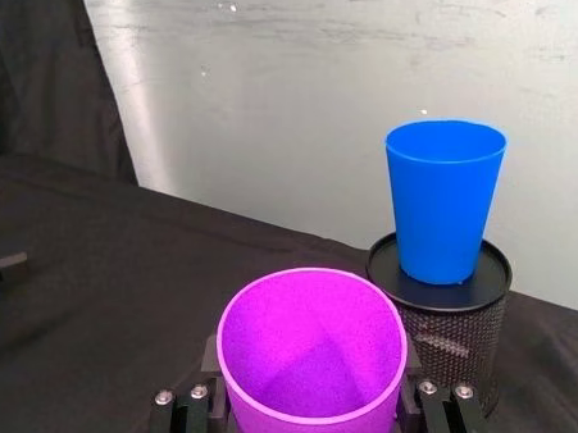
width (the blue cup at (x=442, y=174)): 5.0 cm.
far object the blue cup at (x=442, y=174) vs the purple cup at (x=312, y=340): The blue cup.
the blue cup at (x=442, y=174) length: 9.5 cm.
